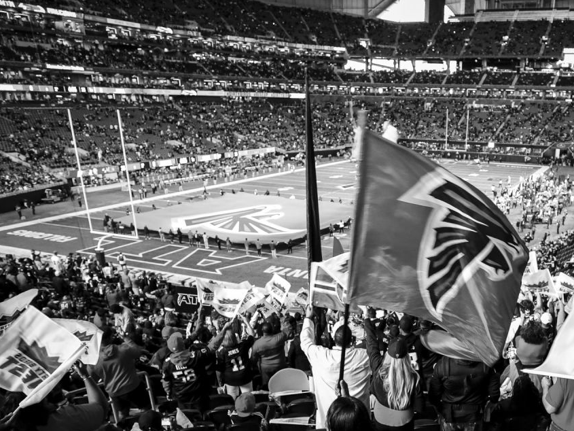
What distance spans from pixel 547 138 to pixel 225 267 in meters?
61.2

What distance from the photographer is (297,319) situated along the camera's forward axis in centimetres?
1135

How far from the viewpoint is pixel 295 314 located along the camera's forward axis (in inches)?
541

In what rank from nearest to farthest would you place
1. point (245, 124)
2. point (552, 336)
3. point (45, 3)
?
1. point (552, 336)
2. point (45, 3)
3. point (245, 124)

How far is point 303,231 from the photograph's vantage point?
31.1 meters

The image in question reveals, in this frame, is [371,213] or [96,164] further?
[96,164]

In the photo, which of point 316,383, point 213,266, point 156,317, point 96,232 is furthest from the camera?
point 96,232

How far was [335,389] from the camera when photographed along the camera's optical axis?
4.60 m

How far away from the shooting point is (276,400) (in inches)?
235

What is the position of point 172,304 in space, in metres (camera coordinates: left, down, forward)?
(3.15, 2.47, 13.07)

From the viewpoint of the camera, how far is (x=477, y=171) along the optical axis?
5613 centimetres

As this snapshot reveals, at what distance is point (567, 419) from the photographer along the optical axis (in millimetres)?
3871

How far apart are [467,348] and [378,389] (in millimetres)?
903

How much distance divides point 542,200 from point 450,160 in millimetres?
35003

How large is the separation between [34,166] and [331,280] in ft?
144

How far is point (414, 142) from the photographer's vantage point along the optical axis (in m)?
75.0

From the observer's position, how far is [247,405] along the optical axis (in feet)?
16.2

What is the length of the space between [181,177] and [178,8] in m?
42.6

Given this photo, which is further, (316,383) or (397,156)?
(316,383)

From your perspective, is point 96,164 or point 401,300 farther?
point 96,164

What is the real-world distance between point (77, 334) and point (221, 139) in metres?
61.4

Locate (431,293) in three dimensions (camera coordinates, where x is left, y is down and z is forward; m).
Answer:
(-1.29, 0.70, 4.12)

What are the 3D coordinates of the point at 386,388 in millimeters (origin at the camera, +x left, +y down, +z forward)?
(-920, 1588, 4224)
